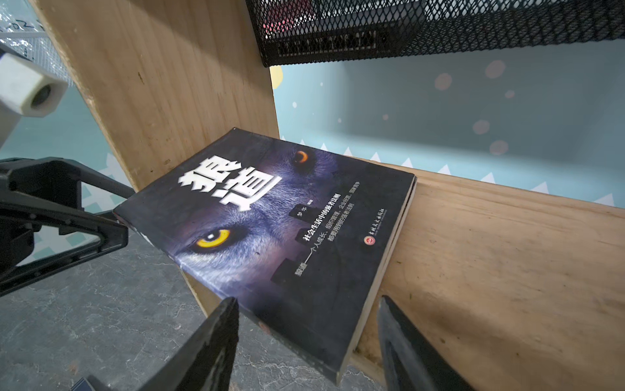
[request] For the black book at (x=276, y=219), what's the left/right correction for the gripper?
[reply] left: 20mm
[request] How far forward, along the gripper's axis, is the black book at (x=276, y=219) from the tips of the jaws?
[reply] around 69mm
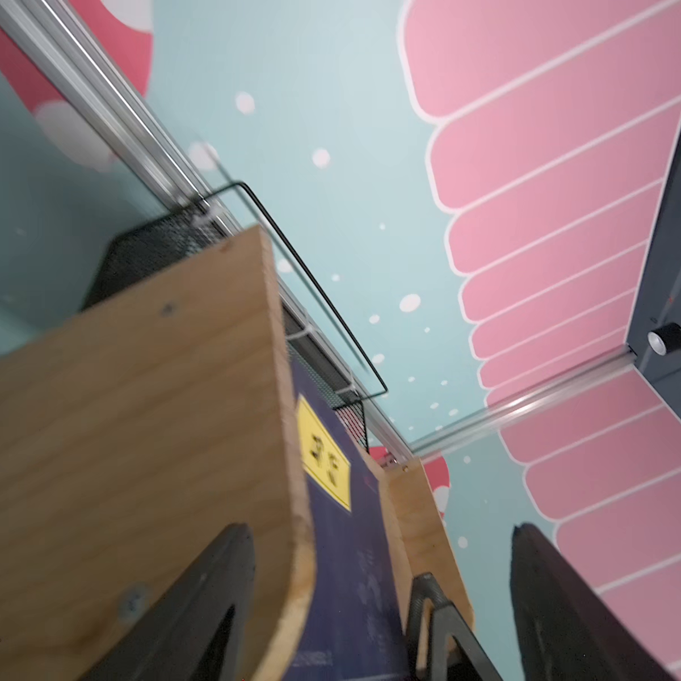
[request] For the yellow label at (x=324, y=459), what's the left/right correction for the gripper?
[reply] left: 29mm
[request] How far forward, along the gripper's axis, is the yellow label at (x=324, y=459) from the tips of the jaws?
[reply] around 103mm
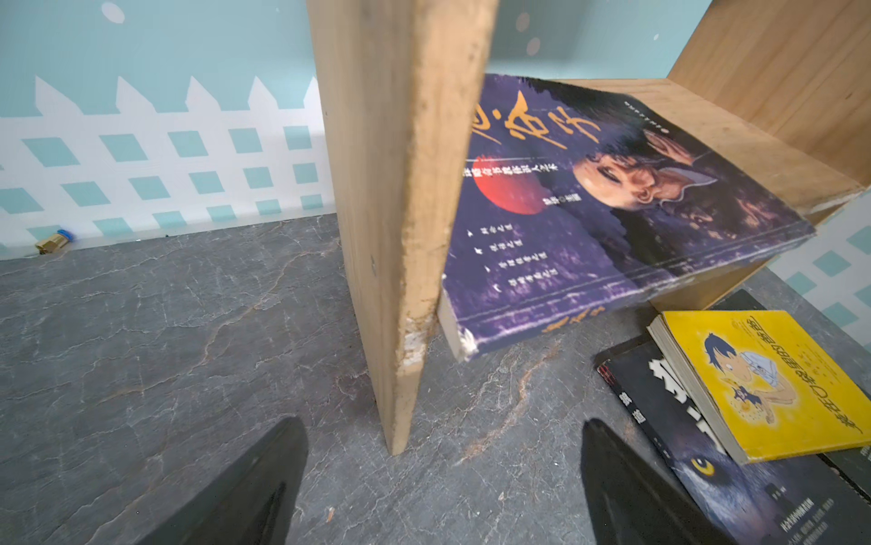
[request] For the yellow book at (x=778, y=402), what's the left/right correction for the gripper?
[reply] right: 357mm
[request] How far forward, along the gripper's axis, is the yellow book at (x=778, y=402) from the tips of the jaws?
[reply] around 158mm
